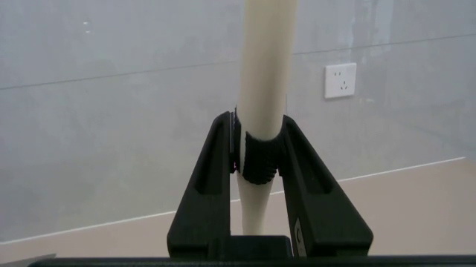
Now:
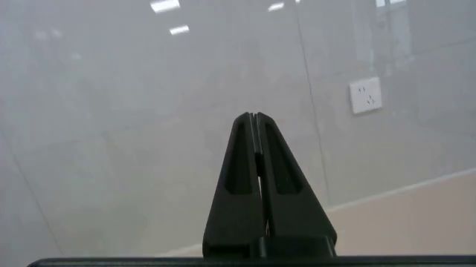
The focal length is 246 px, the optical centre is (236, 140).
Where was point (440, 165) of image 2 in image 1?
[395, 159]
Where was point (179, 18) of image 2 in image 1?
out of view
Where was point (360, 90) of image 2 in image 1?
[336, 74]
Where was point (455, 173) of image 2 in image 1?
[406, 167]
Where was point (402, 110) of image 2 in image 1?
[372, 101]
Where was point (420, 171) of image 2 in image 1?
[376, 163]
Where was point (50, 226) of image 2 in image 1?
out of view
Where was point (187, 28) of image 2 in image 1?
out of view
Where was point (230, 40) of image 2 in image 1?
out of view
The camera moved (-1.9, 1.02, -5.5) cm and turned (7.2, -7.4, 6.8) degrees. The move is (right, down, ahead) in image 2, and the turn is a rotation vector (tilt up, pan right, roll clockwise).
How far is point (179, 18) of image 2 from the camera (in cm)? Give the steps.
Same point in image 1: out of view, so can't triangulate
Depth ≈ 59.2 cm
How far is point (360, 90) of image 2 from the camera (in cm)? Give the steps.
Same point in image 1: (336, 74)
Lens distortion: small
Corrected for the turn = (336, 74) rotated by (-7.2, 7.4, -6.8) degrees = (364, 90)
Disparity in x = 364 - 360 = 4 px, too small to triangulate
Depth ≈ 67.8 cm
